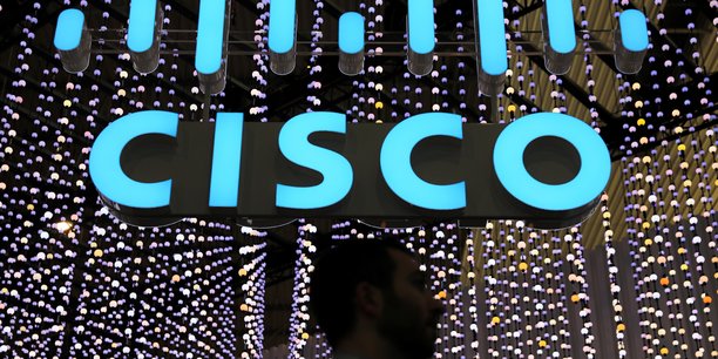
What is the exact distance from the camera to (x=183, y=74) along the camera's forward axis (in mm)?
12961

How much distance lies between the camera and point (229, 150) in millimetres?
3943

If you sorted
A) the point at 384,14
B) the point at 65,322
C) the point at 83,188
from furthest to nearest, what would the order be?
1. the point at 65,322
2. the point at 83,188
3. the point at 384,14

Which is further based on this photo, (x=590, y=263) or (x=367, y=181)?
(x=590, y=263)

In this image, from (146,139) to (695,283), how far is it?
11.3 metres

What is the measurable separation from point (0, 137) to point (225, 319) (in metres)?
7.89

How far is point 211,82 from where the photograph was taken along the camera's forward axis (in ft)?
14.6

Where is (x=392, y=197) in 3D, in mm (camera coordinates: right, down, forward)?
(146, 79, 3920)

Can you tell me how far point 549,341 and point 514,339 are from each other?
61 centimetres

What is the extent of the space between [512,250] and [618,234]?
3655 millimetres

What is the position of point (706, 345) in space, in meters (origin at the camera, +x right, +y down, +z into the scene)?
(5.07, 2.42, 13.13)

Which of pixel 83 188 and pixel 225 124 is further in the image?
pixel 83 188

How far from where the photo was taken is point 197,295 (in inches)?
663

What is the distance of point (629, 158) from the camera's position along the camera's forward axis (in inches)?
506

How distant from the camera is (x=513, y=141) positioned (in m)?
3.96

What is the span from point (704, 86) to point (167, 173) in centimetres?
867

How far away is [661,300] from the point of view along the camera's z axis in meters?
13.9

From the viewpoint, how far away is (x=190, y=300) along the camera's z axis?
17.0 meters

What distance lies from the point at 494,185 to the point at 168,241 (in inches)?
460

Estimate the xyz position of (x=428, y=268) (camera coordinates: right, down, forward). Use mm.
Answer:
(1199, 1522, 15469)

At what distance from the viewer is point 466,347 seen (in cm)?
1745

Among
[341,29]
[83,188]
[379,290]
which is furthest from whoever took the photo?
[83,188]

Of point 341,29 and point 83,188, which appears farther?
point 83,188
